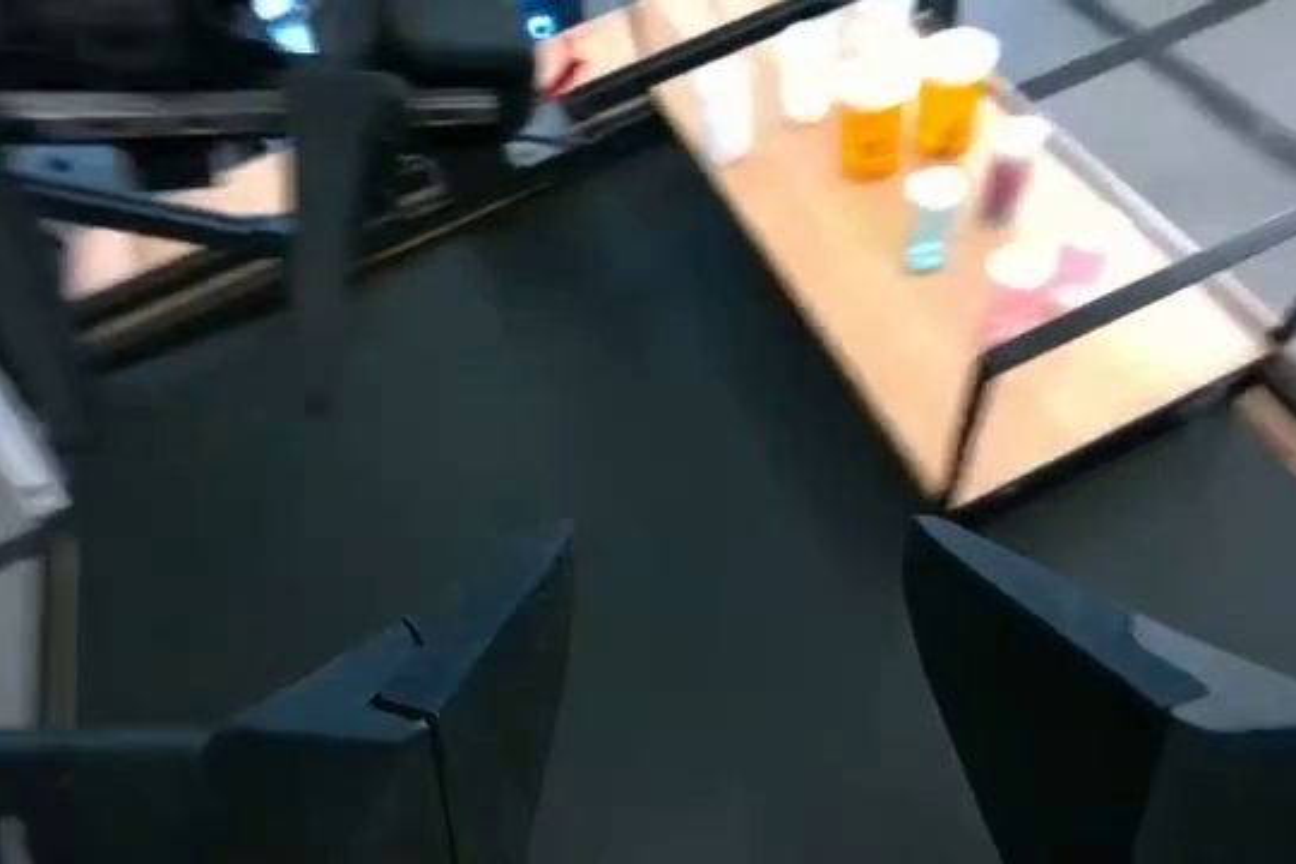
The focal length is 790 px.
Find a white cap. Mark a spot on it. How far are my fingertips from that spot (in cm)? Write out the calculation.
Where the fingertips would meet: at (759, 560), depth ≈ 10.9 cm
White cap: at (963, 49), depth ≈ 47.1 cm
Ahead = object depth - fingertip depth = 47.1 - 10.9 = 36.2 cm
Right of the fingertips ≈ 15.9 cm
Down from the fingertips ≈ -24.7 cm
Straight-line distance = √(ahead² + right² + down²) = √(36.2² + 15.9² + (-24.7)²) = 46.6 cm
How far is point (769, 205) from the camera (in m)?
0.52
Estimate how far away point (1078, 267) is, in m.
0.45
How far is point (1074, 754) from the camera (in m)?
0.07
